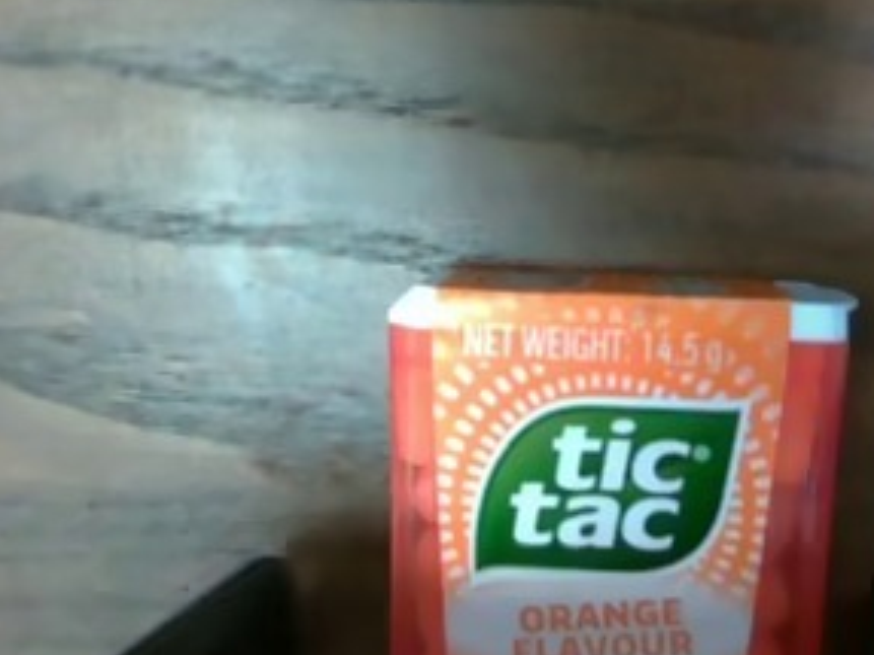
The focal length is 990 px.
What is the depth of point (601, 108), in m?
0.10
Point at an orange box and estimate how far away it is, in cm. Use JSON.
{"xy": [616, 400], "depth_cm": 8.1}
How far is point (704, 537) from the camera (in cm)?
8.3
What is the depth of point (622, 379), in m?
0.08
